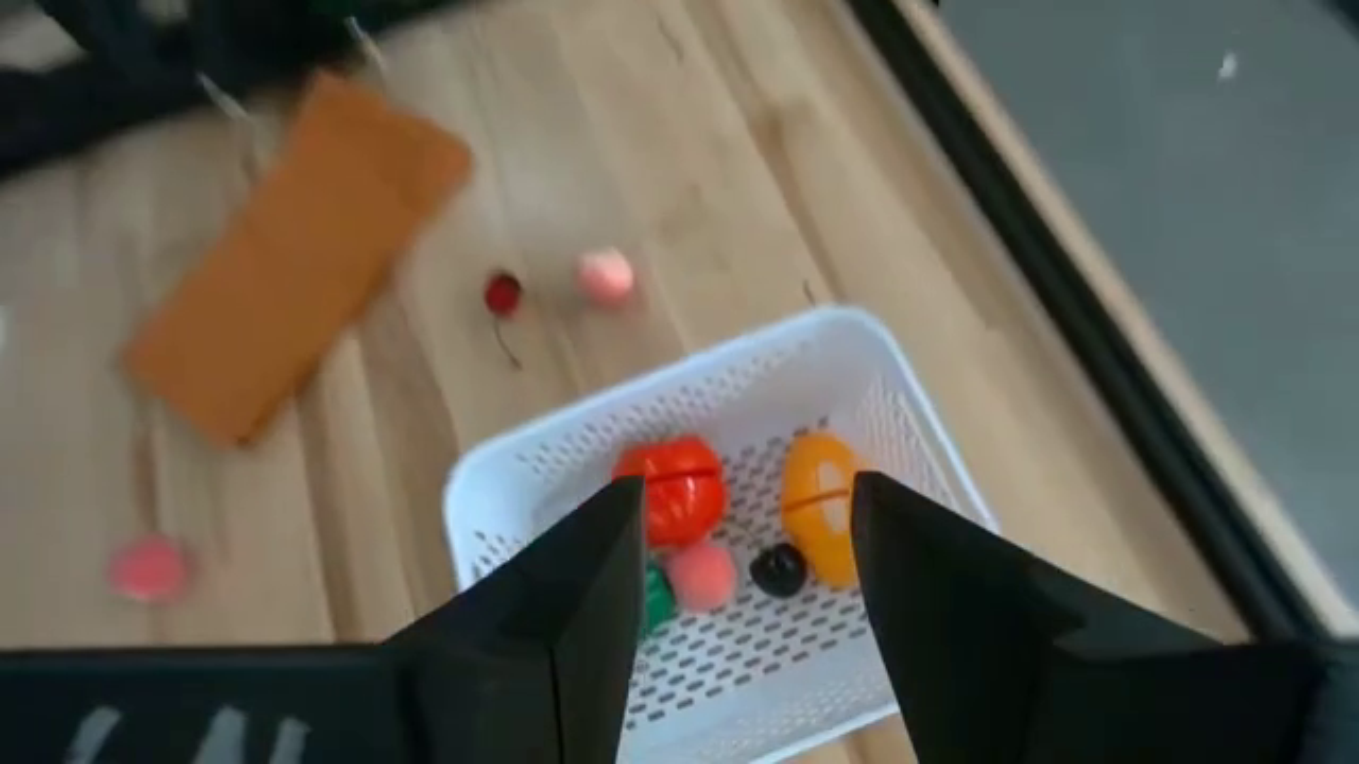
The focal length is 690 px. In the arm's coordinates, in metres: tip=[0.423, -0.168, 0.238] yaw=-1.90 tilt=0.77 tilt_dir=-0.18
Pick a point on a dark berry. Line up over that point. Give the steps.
Dark berry: at (780, 567)
Where the gripper would land: (783, 618)
Gap right in the image ~ -0.001 m
Gap up in the image ~ 0.021 m
Image right, in the arm's axes = (cos(yaw), sin(yaw)) = (cos(-1.90), sin(-1.90)) = (-0.323, -0.946)
Image up, in the arm's axes = (-sin(yaw), cos(yaw)) = (0.946, -0.323)
Move = gap right * image right + gap up * image up = -0.001 * (-0.323, -0.946) + 0.021 * (0.946, -0.323) = (0.020, -0.006) m
Goal = tip + move = (0.423, -0.168) + (0.020, -0.006) = (0.443, -0.174) m
Length of the move = sqrt(0.020**2 + (-0.006)**2) = 0.021 m
Already lined up (within 0.02 m)? 0.021 >= 0.02, so no
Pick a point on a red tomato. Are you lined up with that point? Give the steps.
Red tomato: at (674, 487)
Where the gripper would land: (783, 618)
Gap right in the image ~ -0.045 m
Gap up in the image ~ 0.052 m
Image right, in the arm's axes = (cos(yaw), sin(yaw)) = (cos(-1.90), sin(-1.90)) = (-0.323, -0.946)
Image up, in the arm's axes = (-sin(yaw), cos(yaw)) = (0.946, -0.323)
Move = gap right * image right + gap up * image up = -0.045 * (-0.323, -0.946) + 0.052 * (0.946, -0.323) = (0.064, 0.026) m
Goal = tip + move = (0.423, -0.168) + (0.064, 0.026) = (0.487, -0.142) m
Length of the move = sqrt(0.064**2 + 0.026**2) = 0.069 m
Lined up (within 0.02 m)? 0.069 >= 0.02, so no
